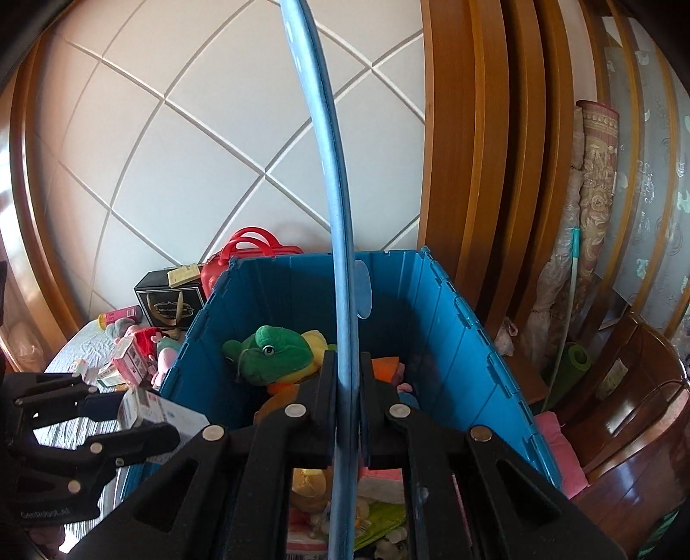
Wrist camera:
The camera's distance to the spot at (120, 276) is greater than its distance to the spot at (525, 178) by 20.6 cm.
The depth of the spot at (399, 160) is 67.7 cm.
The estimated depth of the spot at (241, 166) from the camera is 64.3 cm.
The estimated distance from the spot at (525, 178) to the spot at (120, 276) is 141.8 cm.
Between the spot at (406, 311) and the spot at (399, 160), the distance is 42.7 cm.
